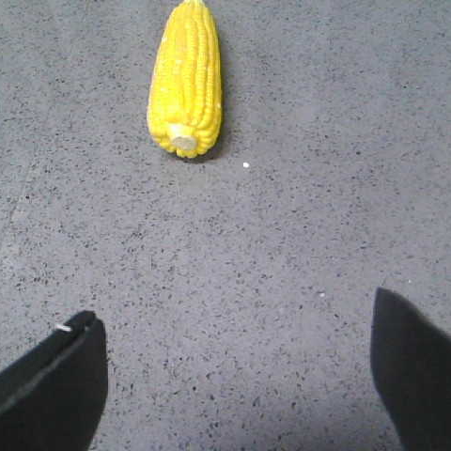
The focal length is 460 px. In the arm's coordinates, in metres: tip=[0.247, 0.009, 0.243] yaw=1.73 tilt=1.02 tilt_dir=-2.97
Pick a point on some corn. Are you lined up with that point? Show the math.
Corn: pixel (184, 101)
Where the gripper would land if lowered vertically: below the picture
Gap right in the picture ≈ -0.036 m
Gap up in the picture ≈ 0.203 m
Picture right, in the arm's axes = (cos(yaw), sin(yaw)) = (cos(1.73), sin(1.73)) = (-0.159, 0.987)
Picture up, in the arm's axes = (-sin(yaw), cos(yaw)) = (-0.987, -0.159)
Move = gap right × picture right + gap up × picture up = -0.036 × (-0.159, 0.987) + 0.203 × (-0.987, -0.159) = (-0.195, -0.068) m
Target = tip + move = (0.247, 0.009) + (-0.195, -0.068) = (0.052, -0.059) m
Length of the move = √((-0.195)² + (-0.068)²) = 0.207 m
Lined up (within 0.02 m)? 0.207 ≥ 0.02, so no
